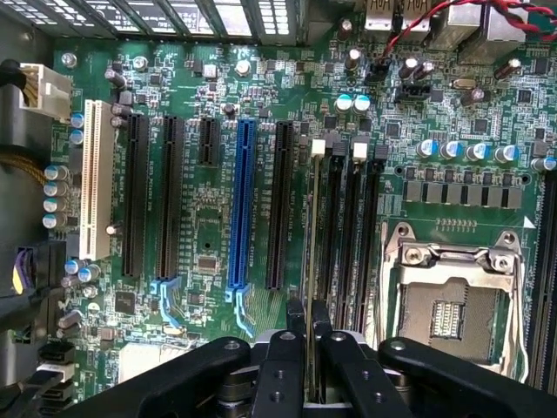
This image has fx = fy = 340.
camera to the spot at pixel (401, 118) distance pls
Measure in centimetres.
18.3 cm

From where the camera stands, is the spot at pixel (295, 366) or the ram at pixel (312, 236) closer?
the spot at pixel (295, 366)

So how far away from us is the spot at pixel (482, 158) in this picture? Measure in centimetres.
17.4 cm

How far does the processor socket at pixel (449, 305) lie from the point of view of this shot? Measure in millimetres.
184 mm

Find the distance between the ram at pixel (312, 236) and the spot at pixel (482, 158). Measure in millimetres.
96 mm

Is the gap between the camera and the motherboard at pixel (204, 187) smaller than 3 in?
no

